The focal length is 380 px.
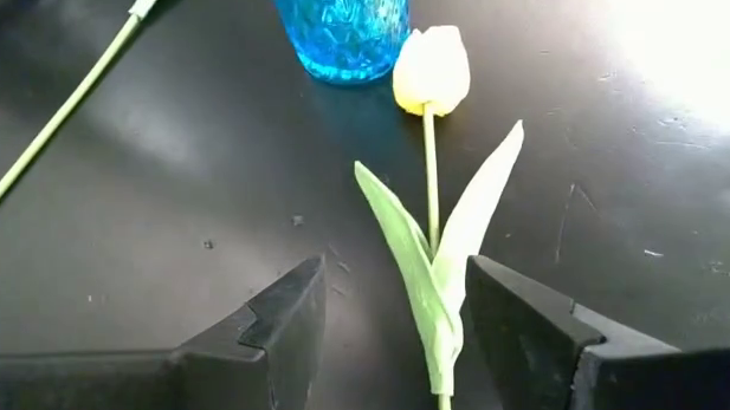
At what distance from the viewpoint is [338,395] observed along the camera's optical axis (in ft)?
0.504

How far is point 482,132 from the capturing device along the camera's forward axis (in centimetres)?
18.1

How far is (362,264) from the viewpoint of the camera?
0.169 meters

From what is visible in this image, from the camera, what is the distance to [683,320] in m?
0.147

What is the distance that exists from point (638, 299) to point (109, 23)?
0.318 metres

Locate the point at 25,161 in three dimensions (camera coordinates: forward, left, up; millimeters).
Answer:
(206, 183, 24)

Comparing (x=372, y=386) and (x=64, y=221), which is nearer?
(x=372, y=386)

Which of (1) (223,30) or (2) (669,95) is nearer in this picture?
(2) (669,95)

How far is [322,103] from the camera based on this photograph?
0.198 meters

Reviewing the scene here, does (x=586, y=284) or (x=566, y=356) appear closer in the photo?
(x=566, y=356)

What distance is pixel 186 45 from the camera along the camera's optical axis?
0.728ft

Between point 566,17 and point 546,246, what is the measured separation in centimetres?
12.3

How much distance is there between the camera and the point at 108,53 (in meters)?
0.223

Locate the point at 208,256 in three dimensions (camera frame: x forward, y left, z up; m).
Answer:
(0.179, 0.073, -0.024)

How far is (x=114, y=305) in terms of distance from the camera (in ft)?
0.582

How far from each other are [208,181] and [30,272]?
0.098 m

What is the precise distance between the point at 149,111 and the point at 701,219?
0.270 meters

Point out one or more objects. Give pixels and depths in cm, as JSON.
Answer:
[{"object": "yellow tulip", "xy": [432, 70], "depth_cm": 16.5}]
